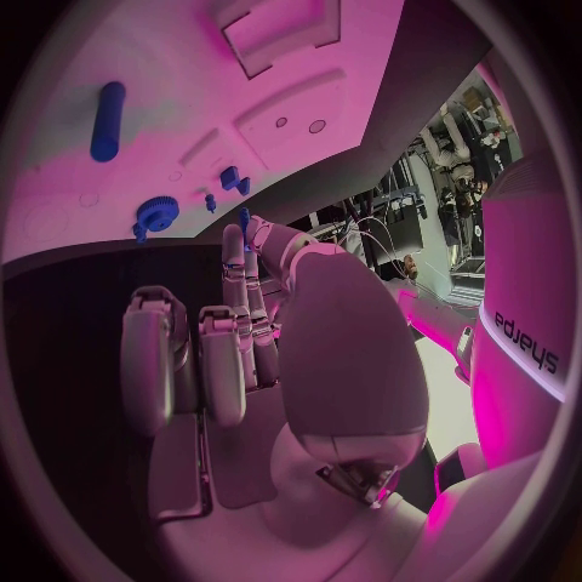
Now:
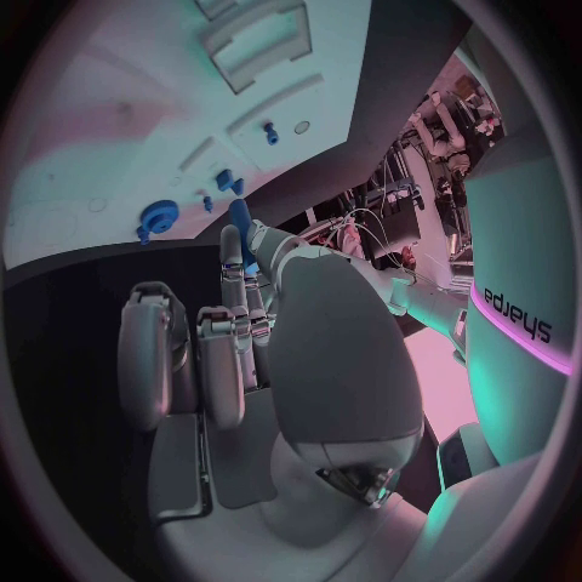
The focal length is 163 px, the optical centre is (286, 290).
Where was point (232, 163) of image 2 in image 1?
[238, 159]
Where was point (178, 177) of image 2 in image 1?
[179, 172]
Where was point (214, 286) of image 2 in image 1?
[213, 287]
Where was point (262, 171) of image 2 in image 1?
[270, 170]
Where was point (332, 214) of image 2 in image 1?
[336, 218]
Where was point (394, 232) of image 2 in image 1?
[397, 240]
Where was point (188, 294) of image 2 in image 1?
[186, 295]
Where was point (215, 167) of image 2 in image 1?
[219, 163]
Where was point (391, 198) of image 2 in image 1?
[394, 205]
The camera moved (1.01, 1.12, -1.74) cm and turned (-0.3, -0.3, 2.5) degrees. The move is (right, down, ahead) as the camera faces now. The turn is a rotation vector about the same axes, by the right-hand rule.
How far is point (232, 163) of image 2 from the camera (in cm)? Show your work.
Same point in image 1: (238, 159)
Lens distortion: too large to triangulate
Depth ≈ 19.0 cm
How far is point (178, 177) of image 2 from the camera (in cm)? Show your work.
Same point in image 1: (179, 172)
Lens distortion: too large to triangulate
Depth ≈ 16.2 cm
